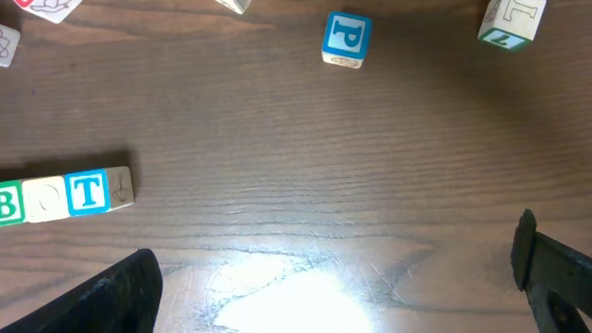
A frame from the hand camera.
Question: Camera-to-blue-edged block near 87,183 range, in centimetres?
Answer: 24.3 centimeters

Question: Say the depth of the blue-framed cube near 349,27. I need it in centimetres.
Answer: 24.4 centimeters

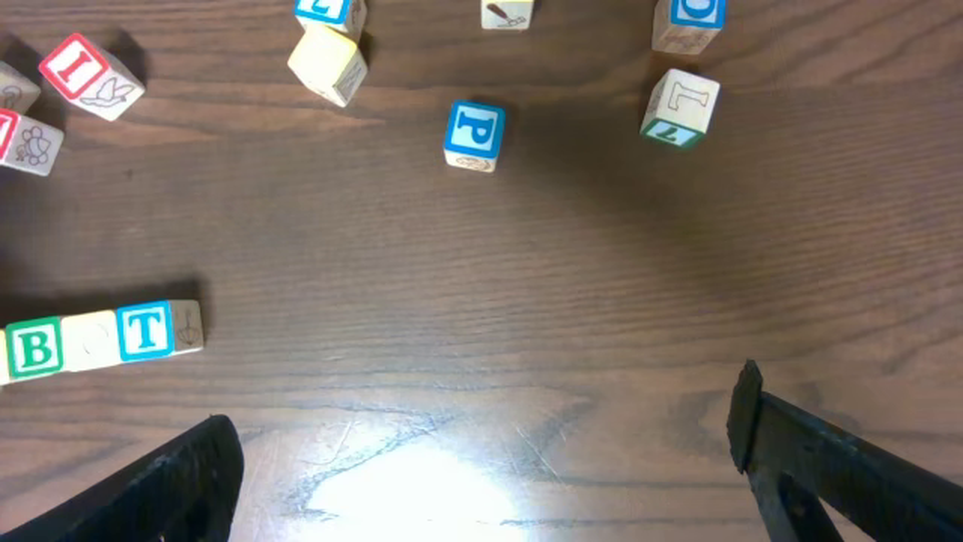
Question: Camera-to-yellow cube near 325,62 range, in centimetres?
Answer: 27.5 centimeters

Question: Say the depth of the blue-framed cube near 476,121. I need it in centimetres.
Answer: 27.3 centimeters

